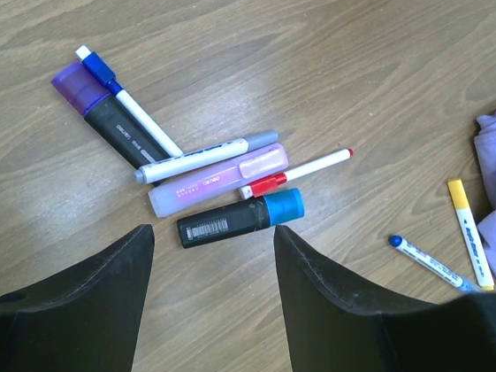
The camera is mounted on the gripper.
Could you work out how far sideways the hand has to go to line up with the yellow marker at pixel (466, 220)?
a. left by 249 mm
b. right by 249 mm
b.
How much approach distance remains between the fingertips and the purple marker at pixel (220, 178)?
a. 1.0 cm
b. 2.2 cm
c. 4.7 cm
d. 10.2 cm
d.
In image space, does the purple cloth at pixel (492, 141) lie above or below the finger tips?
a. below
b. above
b.
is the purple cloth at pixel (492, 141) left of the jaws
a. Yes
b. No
b.
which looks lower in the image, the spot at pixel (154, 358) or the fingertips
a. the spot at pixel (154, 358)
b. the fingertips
a.
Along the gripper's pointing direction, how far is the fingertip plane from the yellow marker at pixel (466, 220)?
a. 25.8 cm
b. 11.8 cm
b.
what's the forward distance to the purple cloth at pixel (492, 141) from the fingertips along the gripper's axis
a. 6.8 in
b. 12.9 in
a.
